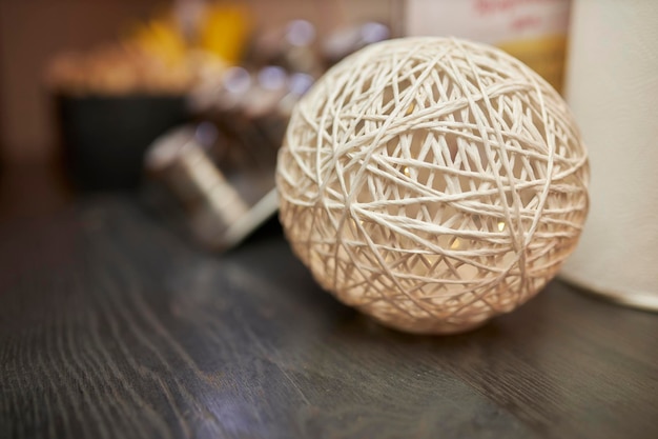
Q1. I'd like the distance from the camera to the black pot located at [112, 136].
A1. 0.674 m.

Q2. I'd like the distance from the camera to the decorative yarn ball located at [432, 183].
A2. 0.337 m.

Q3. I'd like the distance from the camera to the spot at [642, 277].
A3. 0.408 m.

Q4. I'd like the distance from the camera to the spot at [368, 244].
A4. 0.342 m.

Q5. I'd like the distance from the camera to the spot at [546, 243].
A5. 0.349 m.

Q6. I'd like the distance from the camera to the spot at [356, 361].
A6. 0.370 m.

